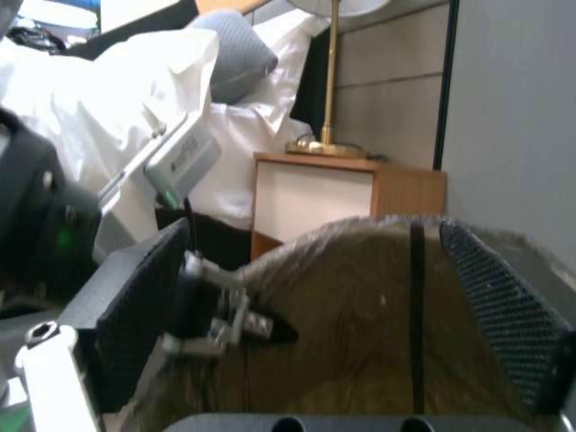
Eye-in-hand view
**Quick one: depth of the surface at [552, 201] in inches?**
22

**Of the surface at [391, 139] and the surface at [293, 203], which has the smaller depth?**
surface at [293, 203]

**Report the point-to-point distance between the surface at [293, 203] and the surface at [391, 139]. [inches]**
14

**At what distance from the camera does the surface at [473, 54] appear in inches?**
25

**how far away is the surface at [293, 70] from the camera in this shot
[inches]**
35

**Give me the depth of the surface at [523, 75]. [inches]**
23

**Camera distance of the surface at [266, 202] in inches?**
28

